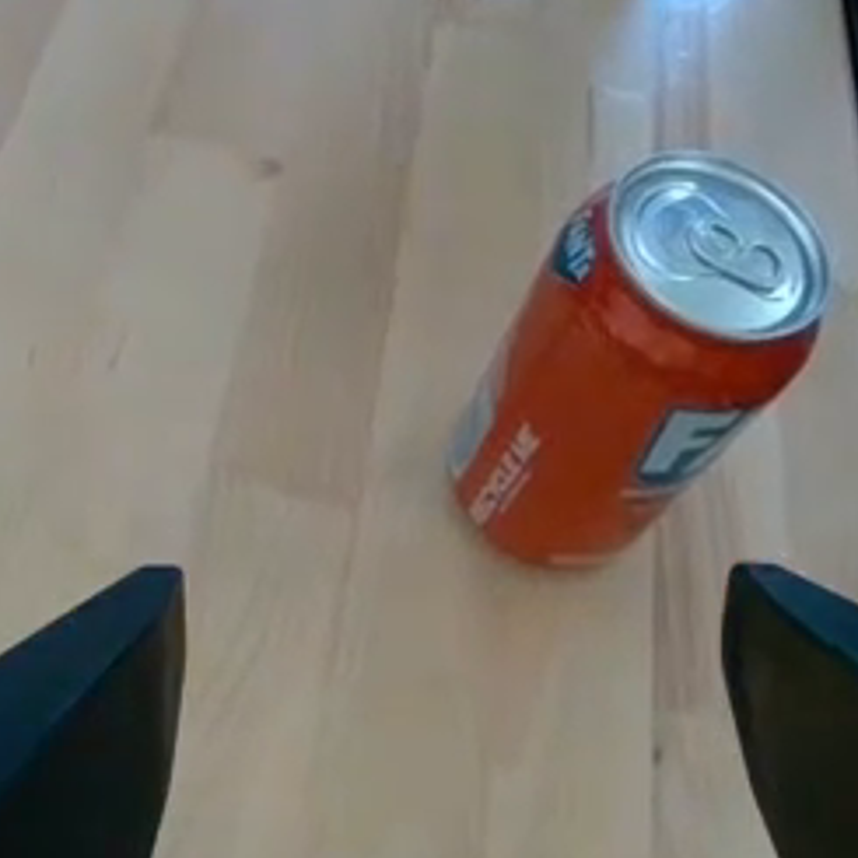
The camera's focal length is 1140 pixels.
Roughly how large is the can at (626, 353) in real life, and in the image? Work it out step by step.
Physical span ≈ 12.2 cm
Edge pixels: (468, 512), (782, 197)
Apparent span = √((782 - 468)² + (512 - 197)²) = 445 px
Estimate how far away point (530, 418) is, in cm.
29.4
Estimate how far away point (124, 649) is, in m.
0.085
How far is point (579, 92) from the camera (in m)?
0.462
